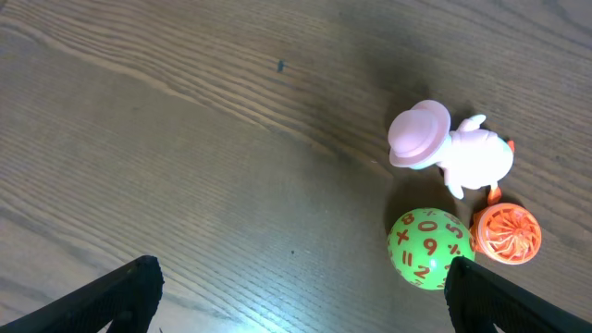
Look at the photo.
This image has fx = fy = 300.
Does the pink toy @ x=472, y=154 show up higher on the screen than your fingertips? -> yes
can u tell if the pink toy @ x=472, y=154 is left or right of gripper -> right
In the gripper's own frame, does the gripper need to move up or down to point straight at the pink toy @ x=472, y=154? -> down
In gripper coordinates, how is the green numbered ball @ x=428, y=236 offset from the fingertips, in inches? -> 3.9 right, 2.9 down, 4.3 forward
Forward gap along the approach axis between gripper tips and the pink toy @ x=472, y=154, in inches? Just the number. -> 6.5
